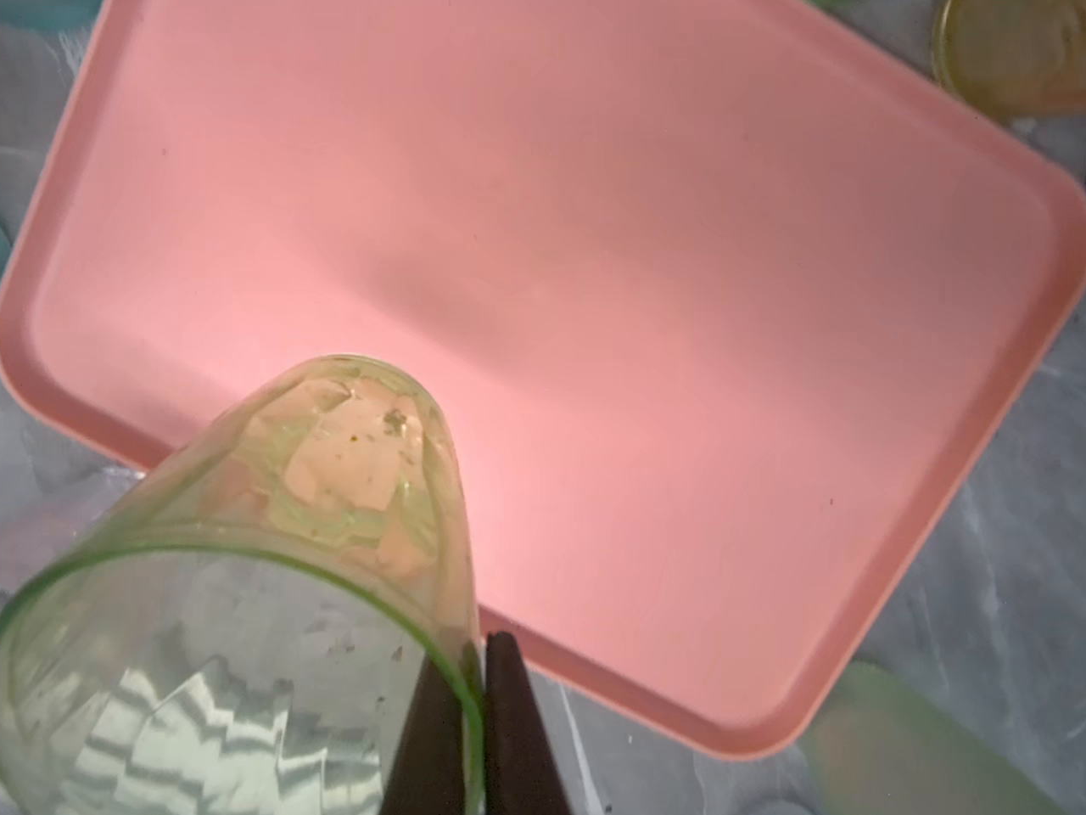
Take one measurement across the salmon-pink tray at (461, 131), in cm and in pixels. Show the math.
True span ≈ 38.5 cm
Opposite edges: (96, 29), (970, 466)
Apparent span = √((970 − 96)² + (466 − 29)²) = 977 px
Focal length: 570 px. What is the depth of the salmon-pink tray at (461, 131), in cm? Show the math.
Depth = focal length × true span / apparent span = 570 × 38.5 / 977 = 22.5 cm
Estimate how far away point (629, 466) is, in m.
0.249
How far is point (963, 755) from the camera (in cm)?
21.0
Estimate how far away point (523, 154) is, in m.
0.228
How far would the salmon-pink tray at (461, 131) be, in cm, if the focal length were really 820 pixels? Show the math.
Depth = focal length × true span / apparent span = 820 × 38.5 / 977 = 32.3 cm
